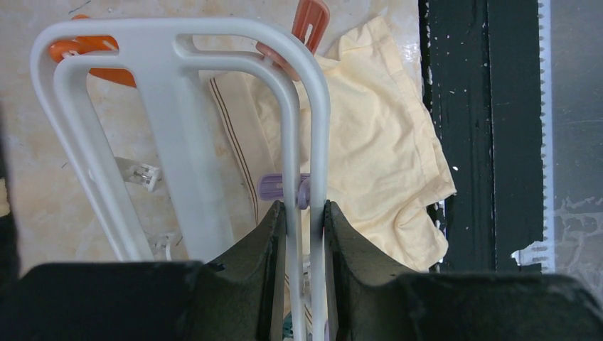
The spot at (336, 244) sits 3.8 in from the camera.
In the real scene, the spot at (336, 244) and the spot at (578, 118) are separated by 14.2 in, point to point.
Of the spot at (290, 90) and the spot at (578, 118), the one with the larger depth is the spot at (578, 118).
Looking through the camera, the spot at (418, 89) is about 12.2 in away.
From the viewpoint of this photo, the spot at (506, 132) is 12.3 in away.
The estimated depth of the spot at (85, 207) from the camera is 11.8 in.
